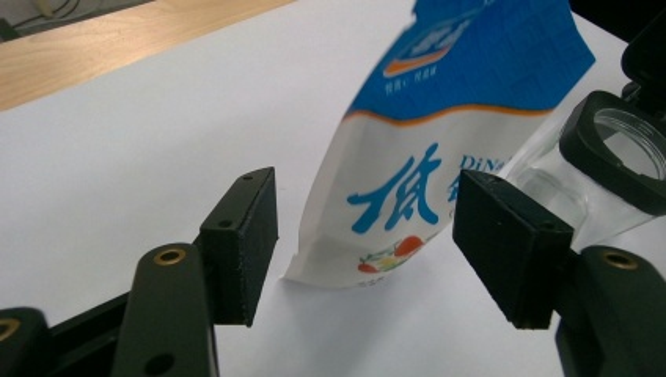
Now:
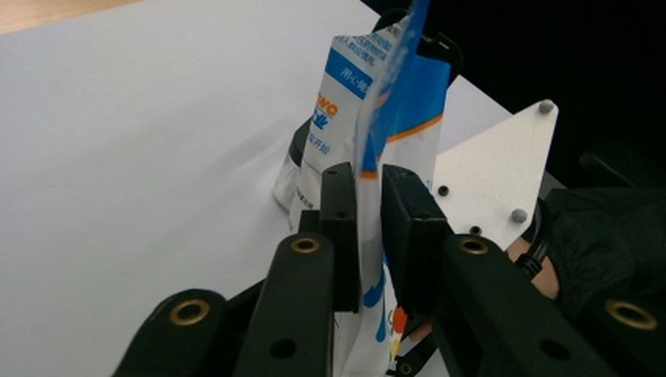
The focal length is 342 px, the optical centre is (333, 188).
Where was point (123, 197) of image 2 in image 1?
hidden
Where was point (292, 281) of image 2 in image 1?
on the gripper
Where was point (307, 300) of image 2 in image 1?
on the gripper
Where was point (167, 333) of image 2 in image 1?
on the gripper
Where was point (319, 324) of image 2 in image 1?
on the gripper
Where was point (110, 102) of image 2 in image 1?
[313, 98]
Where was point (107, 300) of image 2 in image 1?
[363, 324]
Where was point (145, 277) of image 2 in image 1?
[393, 297]
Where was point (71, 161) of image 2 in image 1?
[292, 161]
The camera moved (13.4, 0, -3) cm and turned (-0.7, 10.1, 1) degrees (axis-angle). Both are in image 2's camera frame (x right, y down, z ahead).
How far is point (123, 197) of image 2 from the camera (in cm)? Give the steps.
In image 1: hidden, so can't triangulate
Depth by eye ≈ 26.6 cm
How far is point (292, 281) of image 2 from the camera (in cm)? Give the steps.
In image 1: it moves with the camera, so can't triangulate
Depth by eye ≈ 6.2 cm
